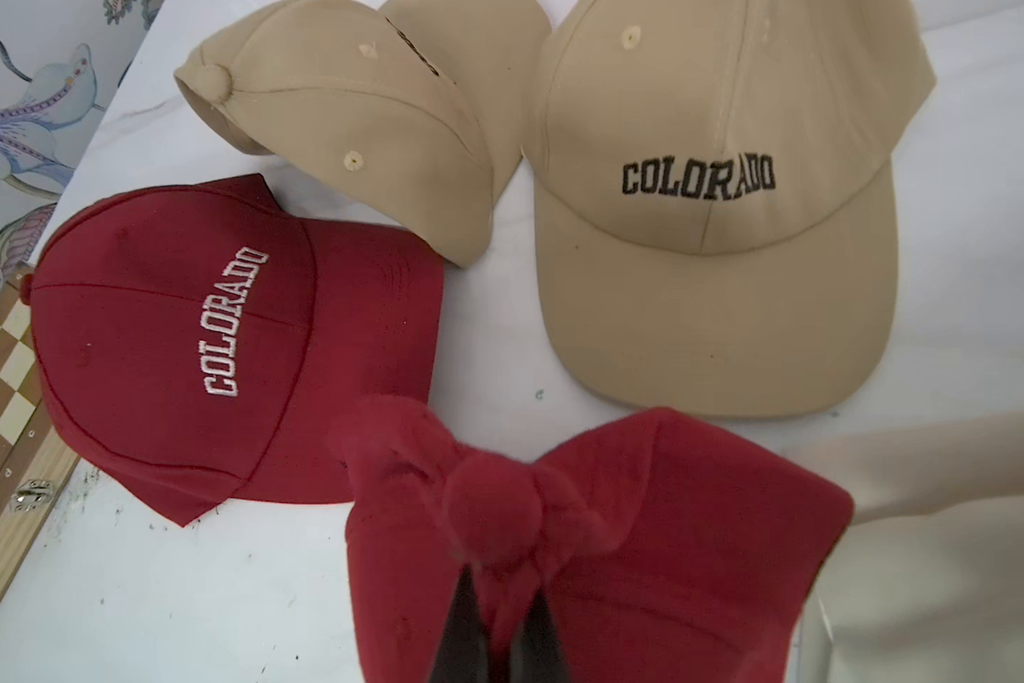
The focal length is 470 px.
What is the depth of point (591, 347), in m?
0.24
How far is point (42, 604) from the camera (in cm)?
30.1
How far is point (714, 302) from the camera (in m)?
0.23
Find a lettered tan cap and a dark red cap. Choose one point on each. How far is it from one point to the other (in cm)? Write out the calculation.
Lettered tan cap: pixel (733, 77), depth ≈ 17.9 cm
Dark red cap: pixel (221, 318), depth ≈ 23.1 cm
Difference across the image ≈ 23.9 cm
Depth difference = 23.1 − 17.9 = 5.2 cm
Distance = √(difference across the image² + depth difference²) = √(23.9² + 5.2²) = 24.5 cm
